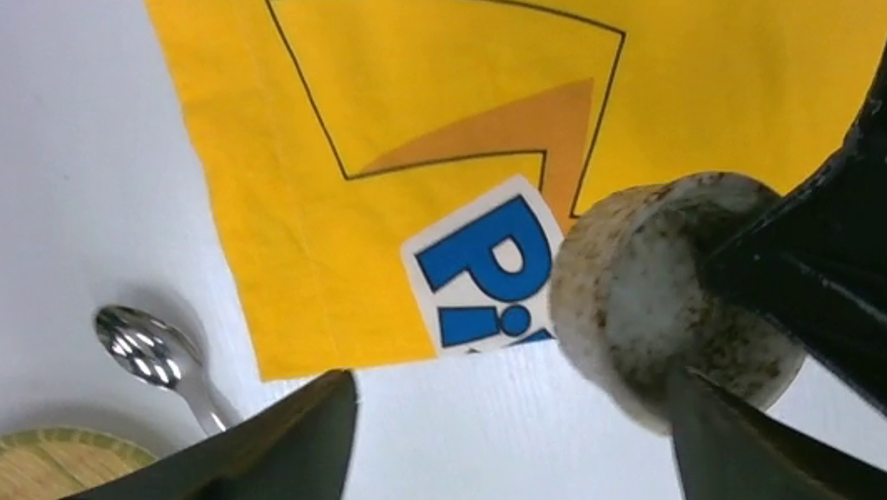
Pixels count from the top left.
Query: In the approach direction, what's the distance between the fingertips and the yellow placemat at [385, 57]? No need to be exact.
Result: About 21 cm, forward only.
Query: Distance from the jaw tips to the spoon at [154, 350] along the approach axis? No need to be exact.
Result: Around 12 cm to go.
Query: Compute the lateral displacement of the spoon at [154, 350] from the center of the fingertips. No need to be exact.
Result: 19 cm left, more or less.
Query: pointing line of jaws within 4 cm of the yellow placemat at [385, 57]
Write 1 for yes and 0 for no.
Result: 0
